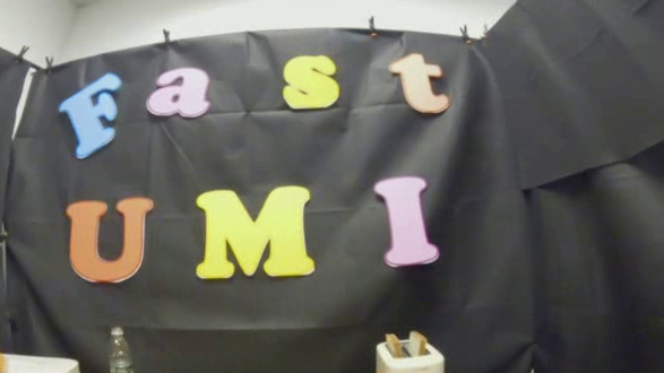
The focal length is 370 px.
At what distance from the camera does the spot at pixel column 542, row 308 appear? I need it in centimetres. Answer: 97.5 cm
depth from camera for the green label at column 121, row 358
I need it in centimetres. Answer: 68.5 cm
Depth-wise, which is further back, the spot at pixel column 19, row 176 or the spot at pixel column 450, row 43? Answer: The spot at pixel column 450, row 43
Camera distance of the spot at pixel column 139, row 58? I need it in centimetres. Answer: 122.4 cm
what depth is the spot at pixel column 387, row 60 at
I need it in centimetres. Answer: 132.4 cm
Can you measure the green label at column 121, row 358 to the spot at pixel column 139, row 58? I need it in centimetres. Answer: 124.0 cm
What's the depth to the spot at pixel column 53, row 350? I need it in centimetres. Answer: 82.8 cm
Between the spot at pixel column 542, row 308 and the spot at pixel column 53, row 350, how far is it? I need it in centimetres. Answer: 165.7 cm
